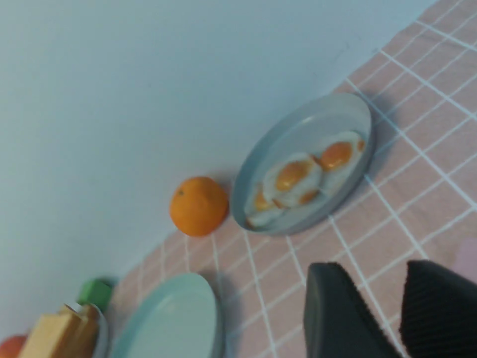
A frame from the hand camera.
In this image, the depth of the plate at (336,113) is roughly 502 millimeters.
The Euclidean distance from the plate at (336,113) to the fried egg at (292,179) measures 99 millimeters.
